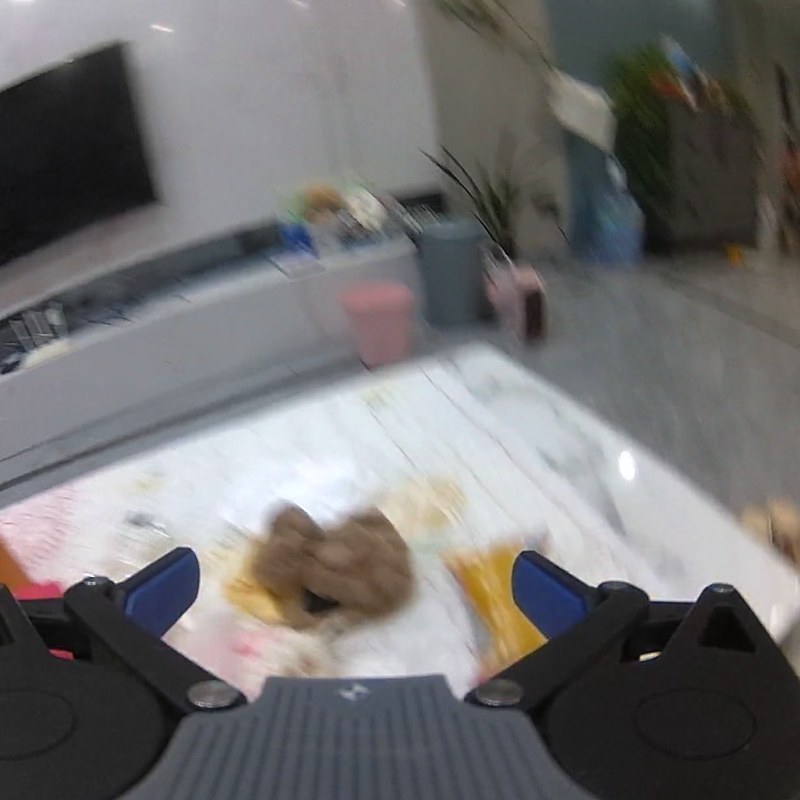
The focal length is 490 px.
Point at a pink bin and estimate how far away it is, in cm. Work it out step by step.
Pixel: (377, 319)
Endpoints: (352, 331), (414, 308)
Apparent span = sqrt((414 - 352)^2 + (331 - 308)^2) = 66 px
Real span ≈ 21.3 cm
Depth = focal length * real span / apparent span = 490 * 21.3 / 66 = 158.1 cm
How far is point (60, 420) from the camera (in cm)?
158.0
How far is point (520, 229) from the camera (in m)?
2.159
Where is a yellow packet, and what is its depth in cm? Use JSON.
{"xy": [494, 585], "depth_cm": 32.2}
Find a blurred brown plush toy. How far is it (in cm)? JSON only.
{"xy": [338, 565], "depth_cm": 35.6}
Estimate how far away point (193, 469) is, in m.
0.575
